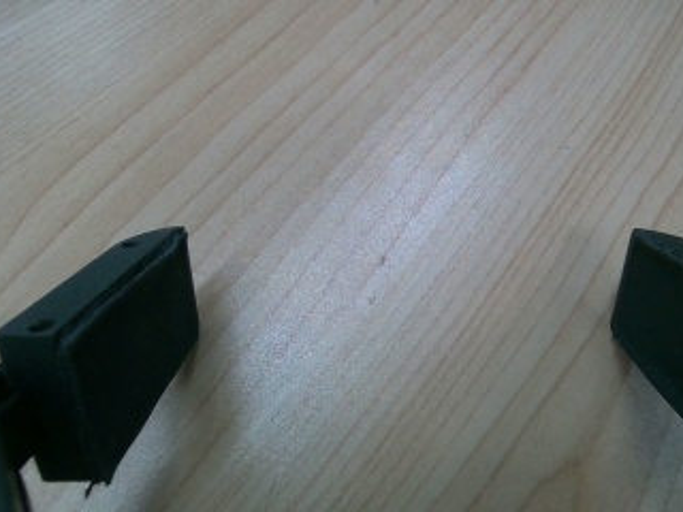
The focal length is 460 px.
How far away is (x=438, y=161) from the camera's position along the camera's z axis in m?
0.12

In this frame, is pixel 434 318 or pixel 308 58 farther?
pixel 308 58

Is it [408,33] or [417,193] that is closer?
[417,193]

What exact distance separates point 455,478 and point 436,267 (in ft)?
0.14

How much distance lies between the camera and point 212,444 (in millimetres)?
93

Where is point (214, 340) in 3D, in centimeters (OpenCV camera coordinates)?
(-2.7, 1.8, 10.1)

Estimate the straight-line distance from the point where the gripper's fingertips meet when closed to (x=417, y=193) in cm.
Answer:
1.7

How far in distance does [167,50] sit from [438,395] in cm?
11.8

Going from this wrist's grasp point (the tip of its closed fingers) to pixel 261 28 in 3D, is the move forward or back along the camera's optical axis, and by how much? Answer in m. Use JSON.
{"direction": "forward", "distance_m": 0.025}

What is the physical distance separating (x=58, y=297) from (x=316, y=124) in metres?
0.07

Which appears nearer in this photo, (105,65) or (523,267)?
(523,267)

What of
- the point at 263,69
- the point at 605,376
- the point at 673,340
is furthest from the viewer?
the point at 263,69

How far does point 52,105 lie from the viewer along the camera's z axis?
12.8 centimetres

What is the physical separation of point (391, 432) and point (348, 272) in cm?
3.5

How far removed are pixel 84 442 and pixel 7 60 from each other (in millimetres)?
121

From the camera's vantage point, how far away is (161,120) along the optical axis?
124 mm

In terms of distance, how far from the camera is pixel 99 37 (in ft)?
0.45

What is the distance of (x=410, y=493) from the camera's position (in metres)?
0.09

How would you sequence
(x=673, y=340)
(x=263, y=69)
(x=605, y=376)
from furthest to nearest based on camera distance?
(x=263, y=69) > (x=605, y=376) > (x=673, y=340)

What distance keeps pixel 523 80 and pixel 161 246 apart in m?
0.10

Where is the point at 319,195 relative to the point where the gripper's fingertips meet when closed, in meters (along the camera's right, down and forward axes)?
(-0.023, -0.017, 0.003)

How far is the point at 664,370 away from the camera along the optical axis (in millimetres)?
74

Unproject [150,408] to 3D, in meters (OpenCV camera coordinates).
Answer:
(-0.031, 0.025, 0.077)

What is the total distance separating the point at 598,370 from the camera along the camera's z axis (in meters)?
0.09

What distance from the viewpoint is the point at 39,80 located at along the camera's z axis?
131mm

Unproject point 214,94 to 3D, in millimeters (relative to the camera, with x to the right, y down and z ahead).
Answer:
(-34, -43, 127)

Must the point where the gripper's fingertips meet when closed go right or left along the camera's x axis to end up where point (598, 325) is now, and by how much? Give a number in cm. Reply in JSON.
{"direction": "right", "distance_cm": 3.8}
